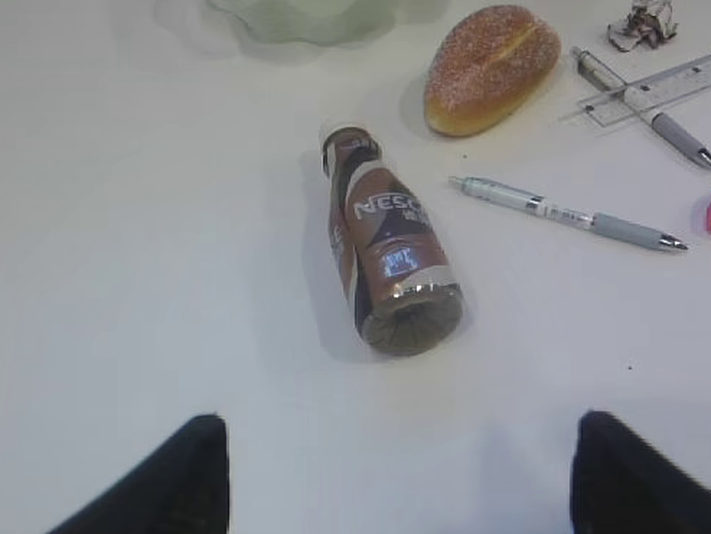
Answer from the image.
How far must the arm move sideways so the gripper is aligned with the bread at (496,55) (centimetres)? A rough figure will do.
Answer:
right 7 centimetres
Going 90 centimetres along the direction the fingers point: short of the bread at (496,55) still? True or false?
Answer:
false
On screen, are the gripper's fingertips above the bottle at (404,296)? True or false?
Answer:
false
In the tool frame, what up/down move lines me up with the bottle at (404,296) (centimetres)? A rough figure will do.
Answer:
down 6 centimetres
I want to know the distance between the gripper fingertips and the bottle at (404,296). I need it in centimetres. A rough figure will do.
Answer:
23 centimetres
